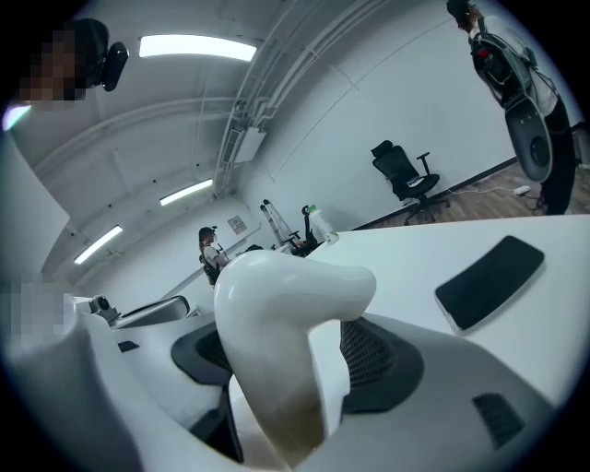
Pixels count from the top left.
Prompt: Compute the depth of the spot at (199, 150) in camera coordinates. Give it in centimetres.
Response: 230.8 cm

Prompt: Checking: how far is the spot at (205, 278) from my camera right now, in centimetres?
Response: 315.9 cm

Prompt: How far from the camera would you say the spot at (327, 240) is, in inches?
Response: 24.8 in

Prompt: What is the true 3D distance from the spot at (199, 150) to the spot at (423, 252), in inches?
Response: 143.9 in

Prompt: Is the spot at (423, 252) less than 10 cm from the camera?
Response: no

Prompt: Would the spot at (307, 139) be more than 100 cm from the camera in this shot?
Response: yes

